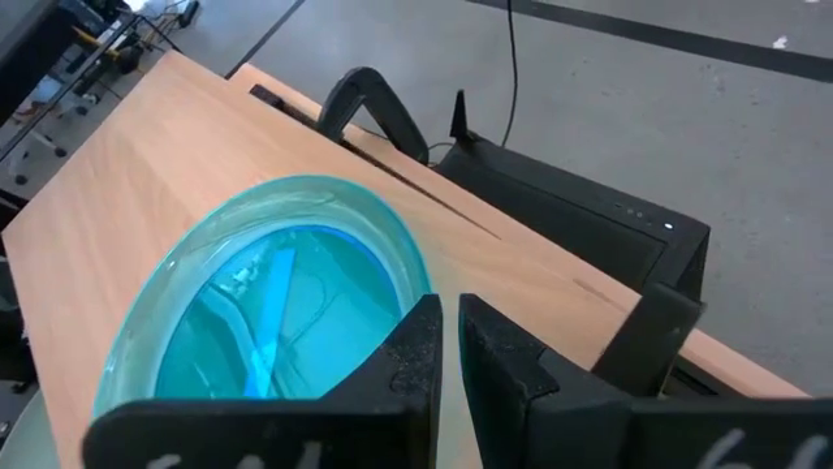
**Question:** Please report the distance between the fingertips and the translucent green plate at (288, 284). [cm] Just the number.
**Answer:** 10.1

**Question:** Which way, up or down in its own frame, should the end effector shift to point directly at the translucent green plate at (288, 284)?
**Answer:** down

